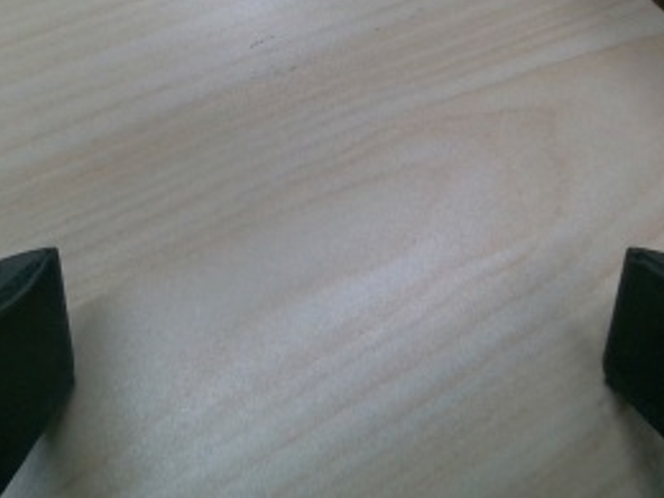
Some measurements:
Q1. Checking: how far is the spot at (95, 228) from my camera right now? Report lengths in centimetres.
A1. Maybe 10.7cm.

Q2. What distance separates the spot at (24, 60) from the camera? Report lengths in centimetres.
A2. That's 12.4cm.

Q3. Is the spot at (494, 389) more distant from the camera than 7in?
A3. No

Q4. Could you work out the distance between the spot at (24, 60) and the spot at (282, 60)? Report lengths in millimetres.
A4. 61mm or so.

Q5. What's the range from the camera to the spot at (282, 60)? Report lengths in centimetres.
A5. Its depth is about 12.9cm.

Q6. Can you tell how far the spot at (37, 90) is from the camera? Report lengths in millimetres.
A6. Around 120mm.

